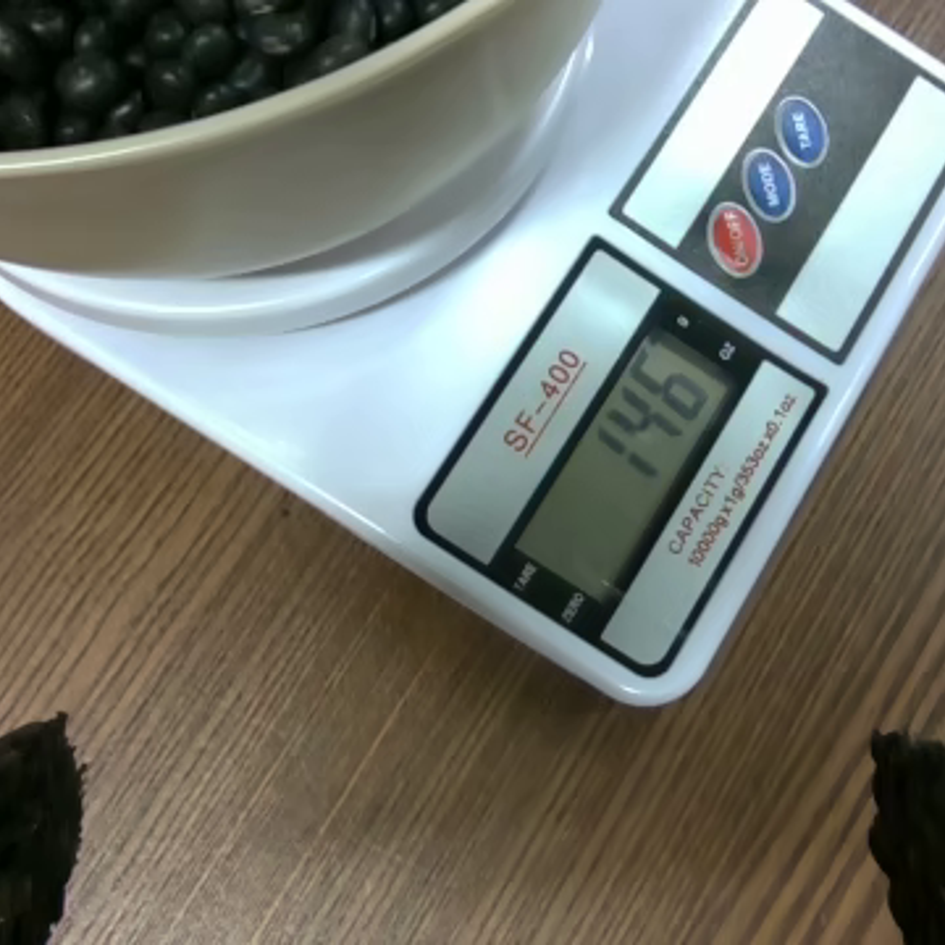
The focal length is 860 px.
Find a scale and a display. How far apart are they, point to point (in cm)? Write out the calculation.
Scale: pixel (565, 410), depth ~ 16.3 cm
Display: pixel (665, 402), depth ~ 16.5 cm
Offset across the image ~ 2.0 cm
Depth offset = 16.5 - 16.3 = 0.2 cm
Total distance = sqrt(offset across the image**2 + depth offset**2) = sqrt(2.0**2 + 0.2**2) = 2.0 cm
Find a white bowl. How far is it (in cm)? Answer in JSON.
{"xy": [227, 195], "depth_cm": 9.6}
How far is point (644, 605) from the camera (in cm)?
16.0
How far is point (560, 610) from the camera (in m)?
0.158
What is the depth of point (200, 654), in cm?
17.5
